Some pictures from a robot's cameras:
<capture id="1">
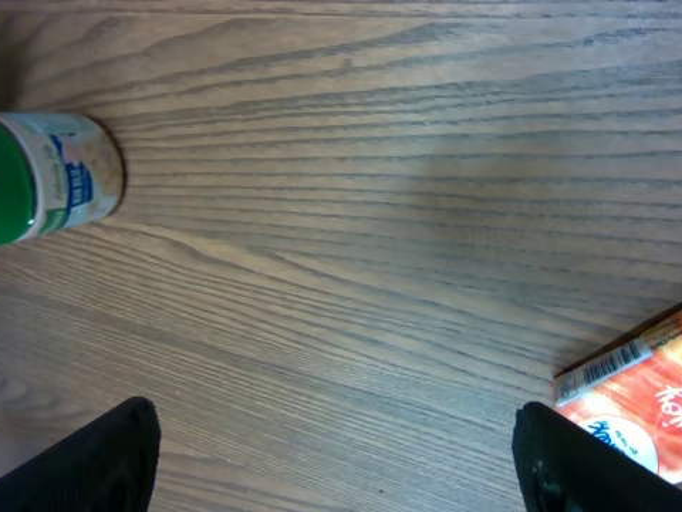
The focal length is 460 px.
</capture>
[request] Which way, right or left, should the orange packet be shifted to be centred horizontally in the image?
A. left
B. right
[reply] A
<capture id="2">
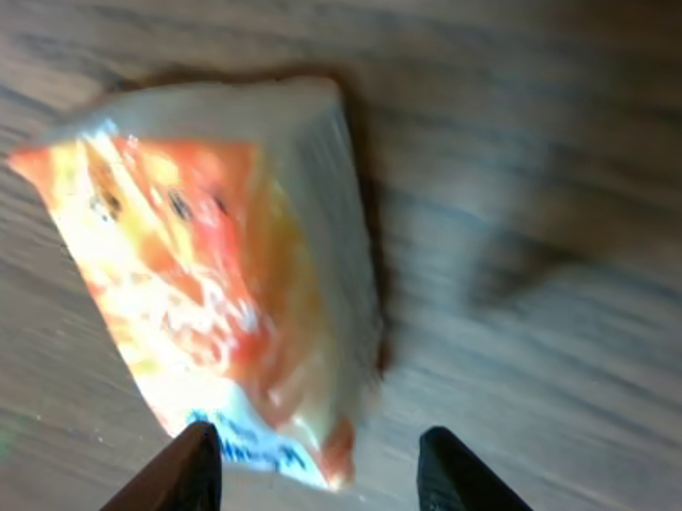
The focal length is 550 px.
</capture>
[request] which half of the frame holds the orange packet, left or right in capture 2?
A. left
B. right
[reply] A
